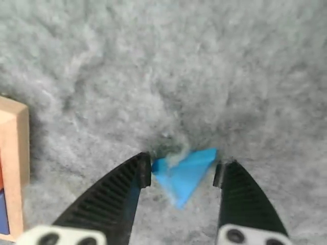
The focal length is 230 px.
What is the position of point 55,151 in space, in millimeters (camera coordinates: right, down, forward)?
(-64, 19, 140)

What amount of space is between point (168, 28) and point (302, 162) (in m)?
0.098

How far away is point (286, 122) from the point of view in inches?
4.37

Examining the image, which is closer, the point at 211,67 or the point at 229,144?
the point at 211,67

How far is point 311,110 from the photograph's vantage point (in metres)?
0.106

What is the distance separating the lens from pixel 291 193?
0.137 metres

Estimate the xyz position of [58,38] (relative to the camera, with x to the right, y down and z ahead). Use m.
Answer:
(-0.045, -0.035, 0.101)

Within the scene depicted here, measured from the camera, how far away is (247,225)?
8.0 centimetres

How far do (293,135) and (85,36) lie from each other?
0.352 ft

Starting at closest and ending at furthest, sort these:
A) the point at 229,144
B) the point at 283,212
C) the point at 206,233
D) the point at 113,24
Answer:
the point at 113,24 < the point at 229,144 < the point at 283,212 < the point at 206,233

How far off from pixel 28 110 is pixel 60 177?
52mm

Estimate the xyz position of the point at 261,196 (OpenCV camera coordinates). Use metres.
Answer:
(0.041, 0.031, 0.095)

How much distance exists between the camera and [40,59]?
10.7 cm

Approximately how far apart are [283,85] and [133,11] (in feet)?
0.231

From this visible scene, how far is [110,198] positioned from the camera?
9.4 centimetres

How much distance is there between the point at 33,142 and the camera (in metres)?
0.138

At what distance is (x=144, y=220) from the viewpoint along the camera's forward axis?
0.169 metres

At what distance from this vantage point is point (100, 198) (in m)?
0.093

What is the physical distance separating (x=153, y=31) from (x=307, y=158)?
0.101 m

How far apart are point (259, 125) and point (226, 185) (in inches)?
1.36

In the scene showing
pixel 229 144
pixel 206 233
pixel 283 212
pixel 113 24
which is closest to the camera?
pixel 113 24

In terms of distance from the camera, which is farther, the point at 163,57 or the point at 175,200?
the point at 175,200

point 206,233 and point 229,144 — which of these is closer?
point 229,144
